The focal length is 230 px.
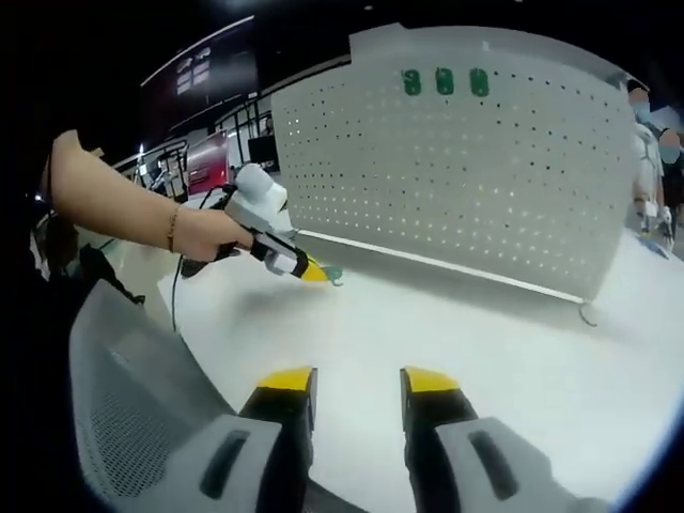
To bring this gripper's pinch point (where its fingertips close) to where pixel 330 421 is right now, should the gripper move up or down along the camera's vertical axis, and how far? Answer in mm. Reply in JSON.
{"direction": "down", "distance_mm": 100}

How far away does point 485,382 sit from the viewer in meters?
0.192

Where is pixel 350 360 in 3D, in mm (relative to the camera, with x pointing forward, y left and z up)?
(244, 7, -114)

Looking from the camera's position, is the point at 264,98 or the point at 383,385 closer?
the point at 383,385

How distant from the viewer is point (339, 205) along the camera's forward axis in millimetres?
457

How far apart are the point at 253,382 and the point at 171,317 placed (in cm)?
25.4

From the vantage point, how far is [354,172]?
397 millimetres

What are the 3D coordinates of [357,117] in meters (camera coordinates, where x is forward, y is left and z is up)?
(0.333, -0.003, 0.251)

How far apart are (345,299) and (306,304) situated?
0.061 m

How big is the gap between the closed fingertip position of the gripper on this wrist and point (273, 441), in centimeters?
8.8

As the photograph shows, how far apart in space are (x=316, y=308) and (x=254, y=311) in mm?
103

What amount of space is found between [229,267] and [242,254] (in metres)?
0.058

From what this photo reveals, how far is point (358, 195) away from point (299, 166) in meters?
0.164

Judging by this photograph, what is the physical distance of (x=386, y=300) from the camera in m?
0.329

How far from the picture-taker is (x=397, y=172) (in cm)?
35.2

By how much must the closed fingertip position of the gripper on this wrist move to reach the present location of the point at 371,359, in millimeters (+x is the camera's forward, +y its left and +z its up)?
(115, -7, -57)

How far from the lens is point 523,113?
19.0cm

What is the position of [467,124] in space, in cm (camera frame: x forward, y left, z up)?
(24.7, -15.8, 19.5)

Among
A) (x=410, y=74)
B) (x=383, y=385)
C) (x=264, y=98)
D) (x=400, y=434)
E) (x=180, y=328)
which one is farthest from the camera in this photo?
(x=264, y=98)

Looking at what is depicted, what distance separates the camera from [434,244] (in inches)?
14.87

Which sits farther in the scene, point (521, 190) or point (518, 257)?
point (518, 257)

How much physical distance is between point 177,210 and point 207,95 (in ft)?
2.071

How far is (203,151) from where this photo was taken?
66.7 centimetres

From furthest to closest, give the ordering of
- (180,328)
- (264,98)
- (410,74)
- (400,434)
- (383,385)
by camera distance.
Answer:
(264,98), (180,328), (410,74), (383,385), (400,434)

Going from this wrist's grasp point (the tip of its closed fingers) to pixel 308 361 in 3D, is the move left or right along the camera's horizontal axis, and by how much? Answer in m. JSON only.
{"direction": "left", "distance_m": 0.068}

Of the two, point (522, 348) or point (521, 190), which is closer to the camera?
point (522, 348)

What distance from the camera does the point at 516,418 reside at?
14.3 centimetres
